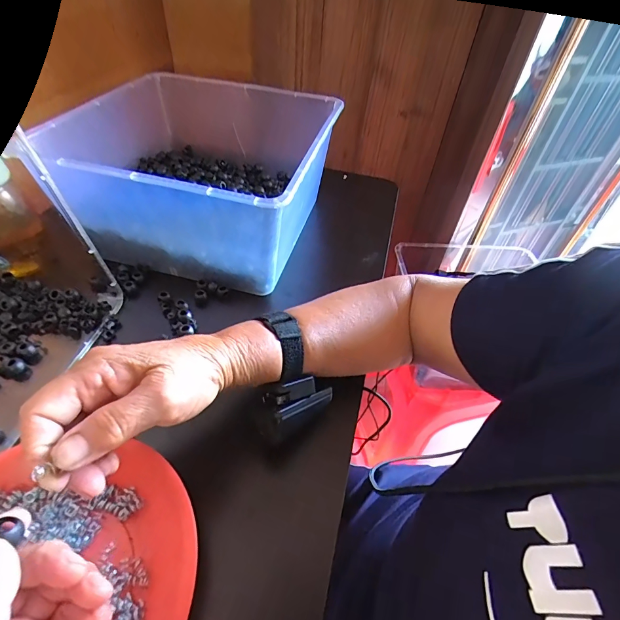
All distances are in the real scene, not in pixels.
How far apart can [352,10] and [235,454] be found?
0.64 meters

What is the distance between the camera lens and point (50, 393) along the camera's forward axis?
0.654ft

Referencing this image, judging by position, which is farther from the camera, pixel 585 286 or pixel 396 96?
pixel 396 96

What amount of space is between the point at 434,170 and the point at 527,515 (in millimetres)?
1070

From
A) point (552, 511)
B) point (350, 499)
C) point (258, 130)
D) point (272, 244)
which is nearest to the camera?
point (552, 511)

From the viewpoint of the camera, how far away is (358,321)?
0.32 m

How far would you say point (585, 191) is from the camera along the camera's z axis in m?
0.86

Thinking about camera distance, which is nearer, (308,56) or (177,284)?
(177,284)

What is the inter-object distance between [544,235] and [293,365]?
2.978 ft

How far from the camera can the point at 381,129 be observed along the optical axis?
0.74 metres

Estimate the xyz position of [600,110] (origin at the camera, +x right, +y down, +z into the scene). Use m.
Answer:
(0.545, -0.375, 0.688)

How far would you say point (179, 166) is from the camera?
540mm

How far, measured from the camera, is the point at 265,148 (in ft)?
1.95

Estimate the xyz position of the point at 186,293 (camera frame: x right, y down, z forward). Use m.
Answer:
(-0.150, -0.020, 0.443)

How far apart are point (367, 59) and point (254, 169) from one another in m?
0.26

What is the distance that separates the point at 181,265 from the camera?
43.7 centimetres

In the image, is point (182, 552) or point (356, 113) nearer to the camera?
point (182, 552)

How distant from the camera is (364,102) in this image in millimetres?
672

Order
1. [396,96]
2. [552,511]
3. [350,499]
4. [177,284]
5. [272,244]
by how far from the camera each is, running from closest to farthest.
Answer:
[552,511] < [272,244] < [177,284] < [350,499] < [396,96]

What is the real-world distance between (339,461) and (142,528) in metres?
0.17

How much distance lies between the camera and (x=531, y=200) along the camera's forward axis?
2.727ft

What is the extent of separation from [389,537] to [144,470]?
0.741 ft

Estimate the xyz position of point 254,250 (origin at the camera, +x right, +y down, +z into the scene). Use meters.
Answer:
(-0.059, -0.064, 0.391)
